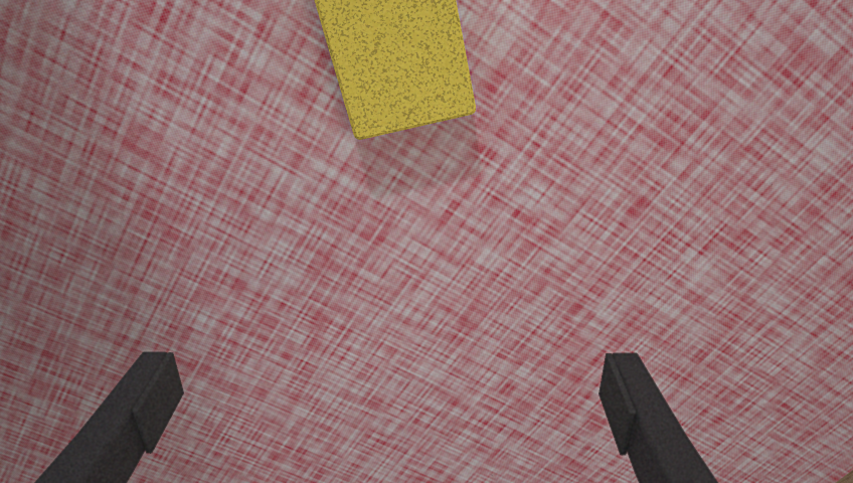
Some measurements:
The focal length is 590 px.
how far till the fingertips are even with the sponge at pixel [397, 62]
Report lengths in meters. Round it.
Roughly 0.22 m.
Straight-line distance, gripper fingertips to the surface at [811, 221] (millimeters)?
Roughly 374 mm.
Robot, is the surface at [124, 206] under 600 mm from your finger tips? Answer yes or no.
Yes.
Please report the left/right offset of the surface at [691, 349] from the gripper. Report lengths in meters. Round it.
Right: 0.21 m.
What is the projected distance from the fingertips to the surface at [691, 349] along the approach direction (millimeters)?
Roughly 248 mm.
